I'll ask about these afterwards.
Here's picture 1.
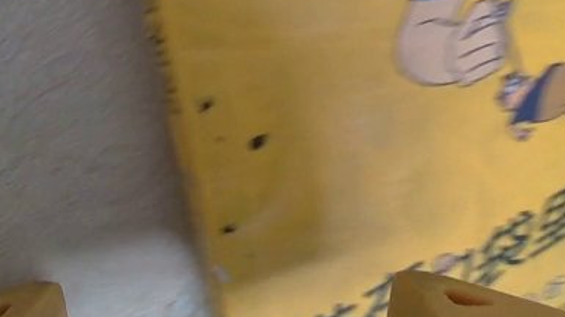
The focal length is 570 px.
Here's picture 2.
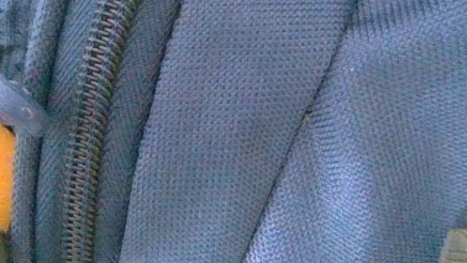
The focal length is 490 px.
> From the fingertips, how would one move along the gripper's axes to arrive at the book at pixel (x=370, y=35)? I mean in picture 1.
Right: 0.9 inches, up: 1.6 inches, forward: 0.7 inches.
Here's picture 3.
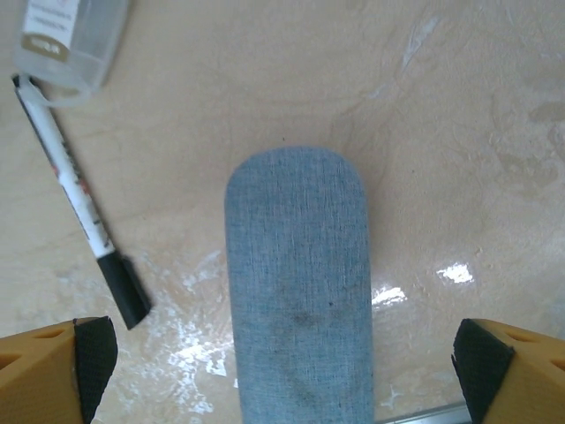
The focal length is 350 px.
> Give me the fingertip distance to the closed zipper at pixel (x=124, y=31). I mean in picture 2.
1.8 inches.
